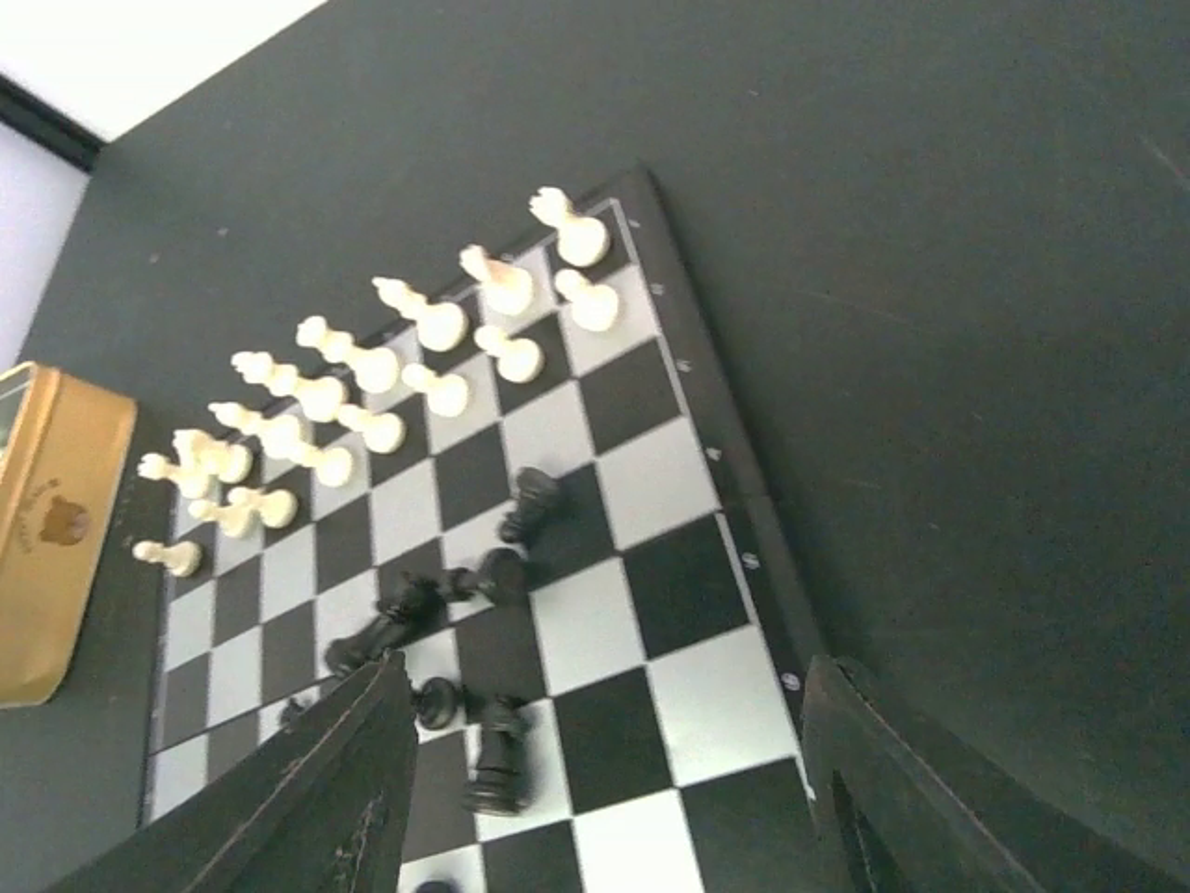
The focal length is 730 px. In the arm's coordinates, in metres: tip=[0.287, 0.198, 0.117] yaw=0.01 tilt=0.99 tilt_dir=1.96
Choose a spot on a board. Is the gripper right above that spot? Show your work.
Board: pixel (655, 655)
Spot straight below the gripper: (824, 742)
Error right in the image ≈ -0.038 m
Error up in the image ≈ 0.022 m
Image right, in the arm's axes = (cos(yaw), sin(yaw)) = (cos(0.01), sin(0.01)) = (1.000, 0.010)
Image up, in the arm's axes = (-sin(yaw), cos(yaw)) = (-0.010, 1.000)
Move = error right × image right + error up × image up = -0.038 × (1.000, 0.010) + 0.022 × (-0.010, 1.000) = (-0.038, 0.022) m
Goal = tip + move = (0.287, 0.198) + (-0.038, 0.022) = (0.249, 0.220) m
Length of the move = √((-0.038)² + 0.022²) = 0.044 m
Lined up (within 0.02 m)? 0.044 ≥ 0.02, so no
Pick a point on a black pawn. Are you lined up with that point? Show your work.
Black pawn: pixel (540, 493)
Spot straight below the gripper: (824, 742)
Error right in the image ≈ -0.068 m
Error up in the image ≈ 0.071 m
Image right, in the arm's axes = (cos(yaw), sin(yaw)) = (cos(0.01), sin(0.01)) = (1.000, 0.010)
Image up, in the arm's axes = (-sin(yaw), cos(yaw)) = (-0.010, 1.000)
Move = error right × image right + error up × image up = -0.068 × (1.000, 0.010) + 0.071 × (-0.010, 1.000) = (-0.069, 0.070) m
Goal = tip + move = (0.287, 0.198) + (-0.069, 0.070) = (0.218, 0.268) m
Length of the move = √((-0.069)² + 0.070²) = 0.098 m
Lined up (within 0.02 m)? 0.098 ≥ 0.02, so no
